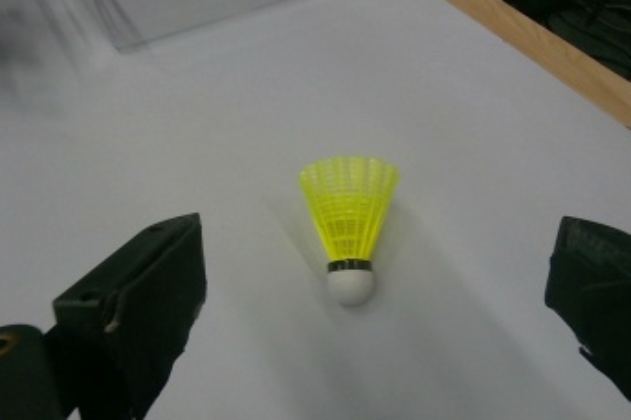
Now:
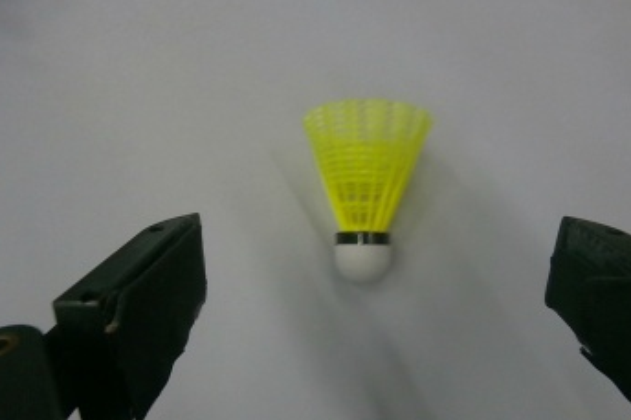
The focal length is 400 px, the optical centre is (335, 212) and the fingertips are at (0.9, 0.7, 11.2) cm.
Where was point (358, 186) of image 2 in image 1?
[345, 222]
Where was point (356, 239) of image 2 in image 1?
[345, 265]
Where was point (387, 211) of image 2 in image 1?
[369, 243]
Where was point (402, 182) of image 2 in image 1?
[379, 220]
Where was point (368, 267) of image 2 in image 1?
[356, 288]
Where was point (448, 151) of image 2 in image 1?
[414, 201]
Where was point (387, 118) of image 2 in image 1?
[366, 170]
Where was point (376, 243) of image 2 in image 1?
[362, 268]
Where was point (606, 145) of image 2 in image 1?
[542, 193]
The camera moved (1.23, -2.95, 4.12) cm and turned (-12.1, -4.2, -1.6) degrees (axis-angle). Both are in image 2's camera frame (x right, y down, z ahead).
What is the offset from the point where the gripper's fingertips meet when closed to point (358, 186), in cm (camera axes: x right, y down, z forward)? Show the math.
Same point in image 1: (345, 222)
Lens distortion: small
Corrected for the turn = (345, 222) rotated by (12.1, 4.2, 1.6) degrees = (376, 137)
Parallax in y = 137 − 186 = -49 px
Pixels from centre = 137 − 212 = -75 px
Depth = (focal length × move down − pixels from centre × move ahead) ÷ parallax = (400 × (-2.95) − (-75) × 4.12) ÷ (-49) = (-1180 − (-309)) ÷ (-49) = -871 ÷ (-49) = 17.8 cm
Right of the camera = (x − centre x) × depth ÷ focal length = (358 − 335) × 17.8 ÷ 400 = 1.0 cm
Down from the camera = (y − centre y) × depth ÷ focal length = (186 − 212) × 17.8 ÷ 400 = -1.2 cm
From the fingertips = (right, down, depth) − fingertips = (1.0, -1.2, 17.8) − (0.9, 0.7, 11.2) = (0.1, -1.9, 6.6) cm
Is that point where the fingertips would close? no
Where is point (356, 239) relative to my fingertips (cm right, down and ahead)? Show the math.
Same point in image 1: (345, 265)
Lens distortion: small
Corrected for the turn = (345, 265) rotated by (12.1, 4.2, 1.6) degrees = (374, 181)
Parallax in y = 181 − 239 = -58 px
Pixels from centre = 181 − 212 = -31 px
Depth = (focal length × move down − pixels from centre × move ahead) ÷ parallax = (400 × (-2.95) − (-31) × 4.12) ÷ (-58) = (-1180 − (-127.72)) ÷ (-58) = -1052.28 ÷ (-58) = 18.1 cm
Right of the camera = (x − centre x) × depth ÷ focal length = (356 − 335) × 18.1 ÷ 400 = 1.0 cm
Down from the camera = (y − centre y) × depth ÷ focal length = (239 − 212) × 18.1 ÷ 400 = 1.2 cm
From the fingertips = (right, down, depth) − fingertips = (1.0, 1.2, 18.1) − (0.9, 0.7, 11.2) = (0.1, 0.5, 6.9) cm
Is that point where the fingertips would close? no
